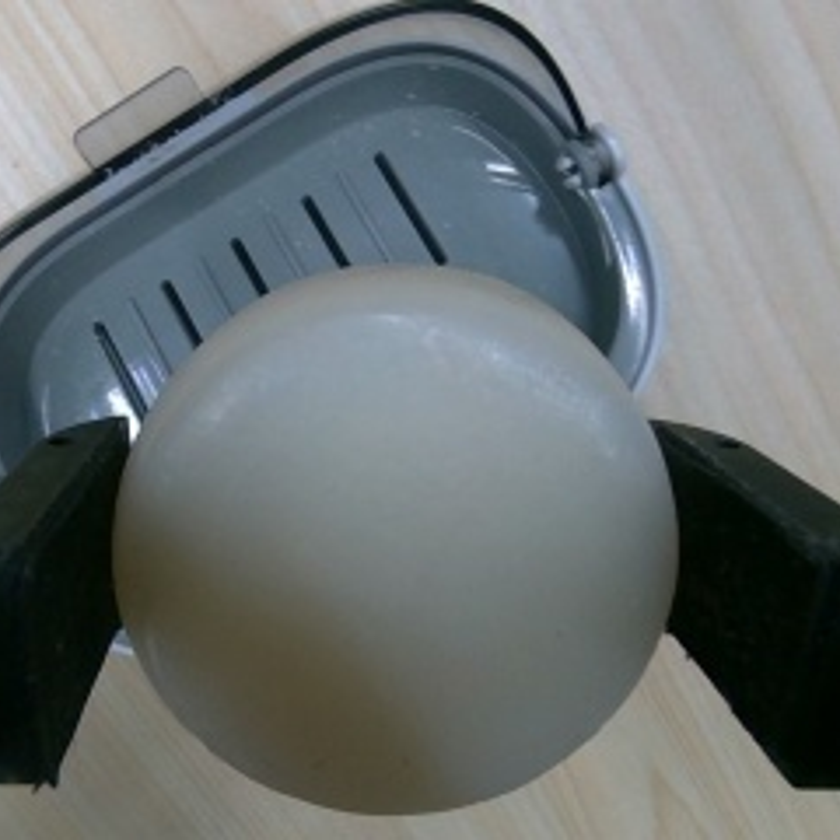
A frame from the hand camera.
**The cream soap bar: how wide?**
62 millimetres

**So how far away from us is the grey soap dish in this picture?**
176 millimetres

